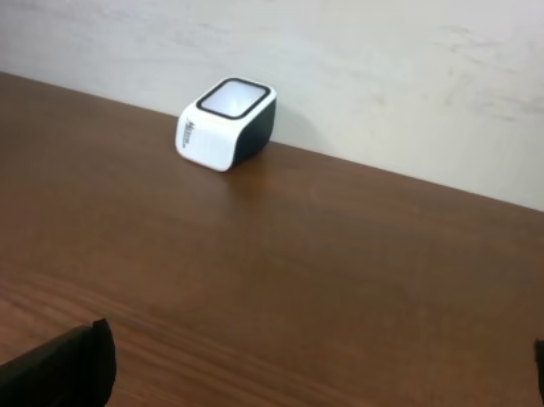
> Estimate the distance between the camera and point 400,299. Roughly is fine. Spell it out.
Thirty-eight centimetres.
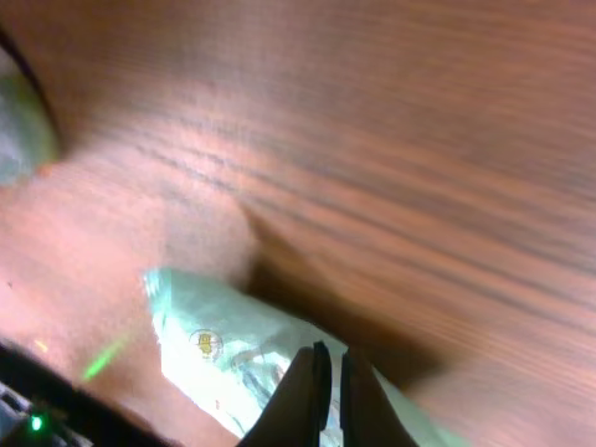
> Estimate the distance between the camera and point 347,332. Roughly is fine. Spell it out.
Fifteen centimetres.
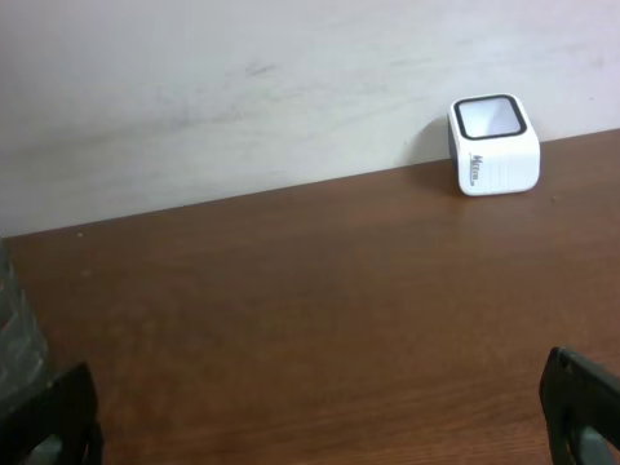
> Estimate the distance between the camera and point 578,320. Roughly is fine. Spell it out.
Thirty-two centimetres.
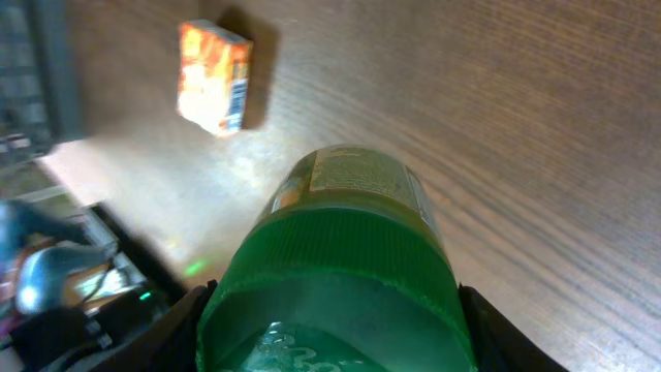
> Estimate the distance between the camera and point 418,75. Roughly is fine. Spell it out.
Nineteen centimetres.
